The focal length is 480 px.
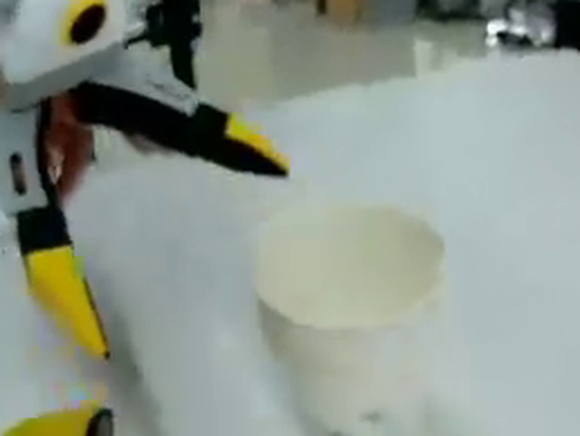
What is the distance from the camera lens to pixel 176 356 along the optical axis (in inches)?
12.33

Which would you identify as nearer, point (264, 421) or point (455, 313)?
point (264, 421)

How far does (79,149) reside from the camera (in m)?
0.291

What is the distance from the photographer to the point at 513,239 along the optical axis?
1.233 ft

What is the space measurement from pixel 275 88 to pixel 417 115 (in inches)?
134.77

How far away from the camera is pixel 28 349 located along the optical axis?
0.324m

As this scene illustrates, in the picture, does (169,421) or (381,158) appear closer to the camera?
(169,421)

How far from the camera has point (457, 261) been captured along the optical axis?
0.360 meters

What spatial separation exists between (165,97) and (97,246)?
21.4cm

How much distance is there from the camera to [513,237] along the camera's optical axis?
378mm

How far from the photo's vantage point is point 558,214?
40.0cm

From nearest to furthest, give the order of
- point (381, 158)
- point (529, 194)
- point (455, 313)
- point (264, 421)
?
point (264, 421)
point (455, 313)
point (529, 194)
point (381, 158)

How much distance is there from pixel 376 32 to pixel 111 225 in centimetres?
555.5

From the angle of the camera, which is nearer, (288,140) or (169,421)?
(169,421)

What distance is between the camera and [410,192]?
46.3 cm

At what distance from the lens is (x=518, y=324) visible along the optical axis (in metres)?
0.295

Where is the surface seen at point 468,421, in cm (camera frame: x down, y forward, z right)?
(11.6, 23.9, 9.6)

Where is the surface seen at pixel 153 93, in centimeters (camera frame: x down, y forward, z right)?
(-7.5, 28.1, -8.6)

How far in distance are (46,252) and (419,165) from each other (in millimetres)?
408

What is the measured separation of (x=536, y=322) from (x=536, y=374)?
0.048m

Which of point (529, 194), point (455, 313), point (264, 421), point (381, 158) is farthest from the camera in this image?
point (381, 158)

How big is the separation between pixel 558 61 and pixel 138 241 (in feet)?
2.938

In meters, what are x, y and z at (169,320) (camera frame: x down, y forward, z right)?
(0.075, 0.344, -0.091)
